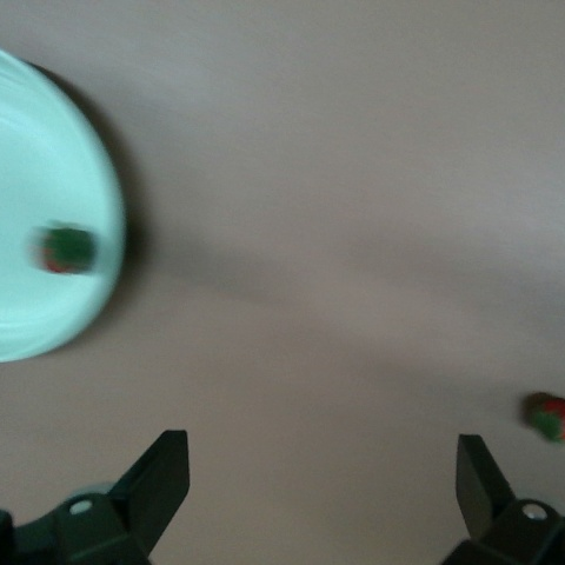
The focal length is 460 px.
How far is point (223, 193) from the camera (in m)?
0.30
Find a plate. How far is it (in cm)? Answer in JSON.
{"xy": [44, 173], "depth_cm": 28.4}
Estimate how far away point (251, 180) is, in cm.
29.5
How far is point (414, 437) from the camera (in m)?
0.34
